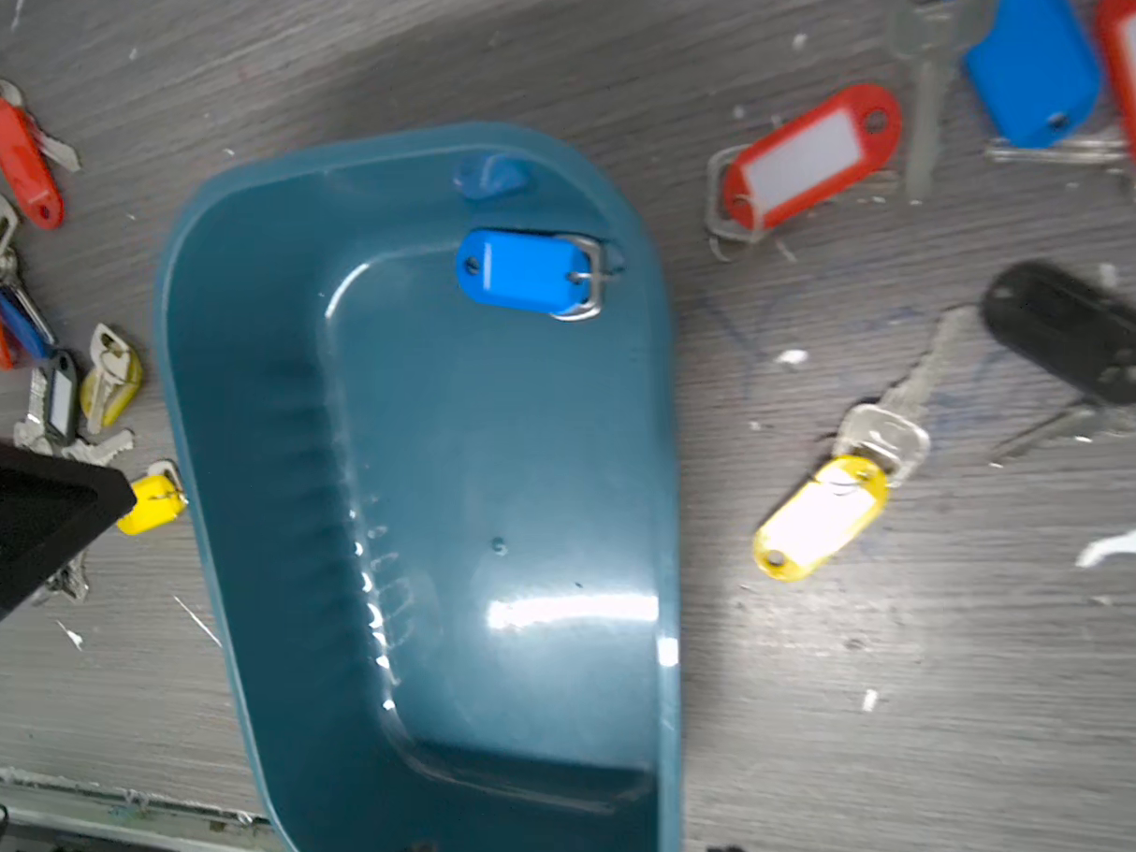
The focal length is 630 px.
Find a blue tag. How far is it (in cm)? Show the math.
Location: (523, 268)
Edge pixels: (456, 269), (603, 280)
Size in the image = sqrt((603 - 456)^2 + (280 - 269)^2) = 147 px
Physical size ≈ 5.1 cm
Distance = focal length * physical size / size in the image = 630 * 5.1 / 147 = 21.9 cm
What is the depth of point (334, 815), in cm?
25.6
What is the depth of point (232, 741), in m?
0.363
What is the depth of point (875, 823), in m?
0.236
